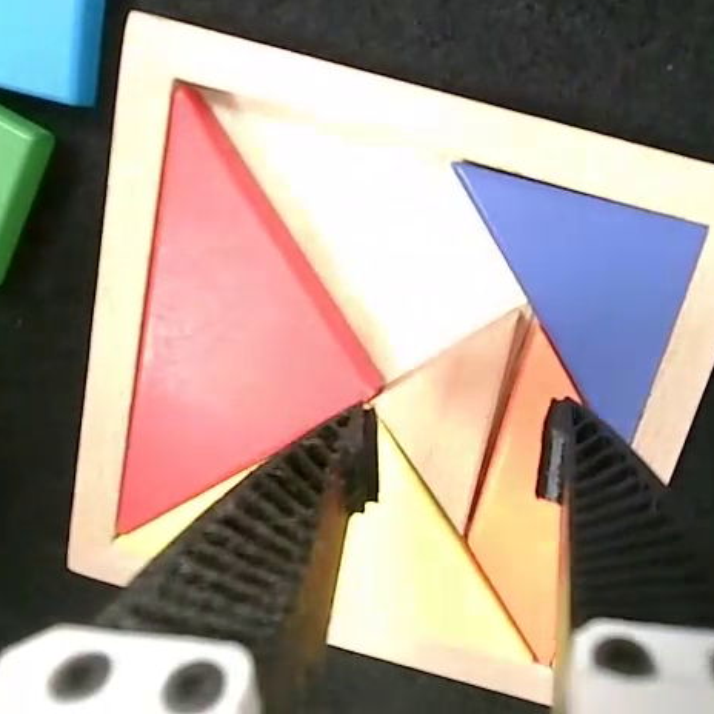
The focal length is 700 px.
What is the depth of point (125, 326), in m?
0.14
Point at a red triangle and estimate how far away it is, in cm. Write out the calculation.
Location: (223, 331)
Edges: (143, 308), (358, 337)
Span in the image = √((358 - 143)² + (337 - 308)²) = 217 px
Physical span ≈ 4.4 cm
Depth = focal length · physical span / span in the image = 700 · 4.4 / 217 = 14.2 cm
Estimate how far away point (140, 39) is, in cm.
13.2
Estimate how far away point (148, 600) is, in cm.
8.5
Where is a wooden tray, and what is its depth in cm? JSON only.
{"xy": [123, 283], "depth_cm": 14.2}
